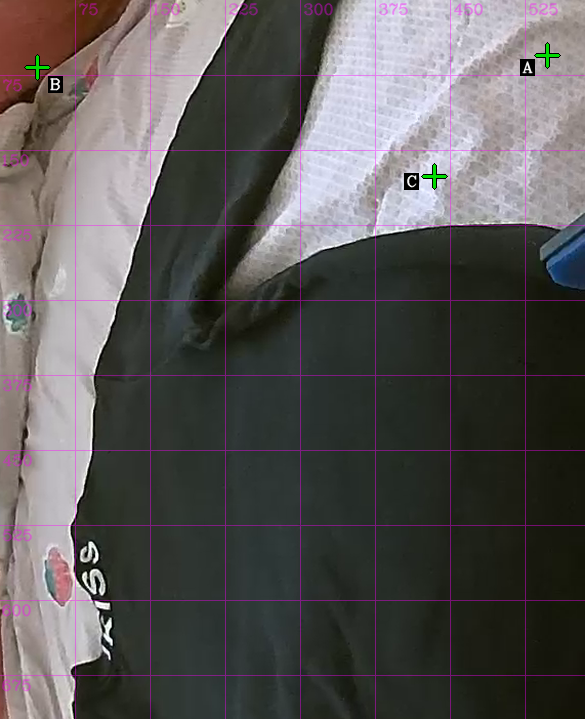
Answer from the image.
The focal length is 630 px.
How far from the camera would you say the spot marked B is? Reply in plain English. Approximately 57.8 centimetres.
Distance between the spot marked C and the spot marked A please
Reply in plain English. They're about 6.7 centimetres apart.
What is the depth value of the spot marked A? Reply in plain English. About 20.7 centimetres from the camera.
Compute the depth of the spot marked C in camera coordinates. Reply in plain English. Approximately 23.2 centimetres.
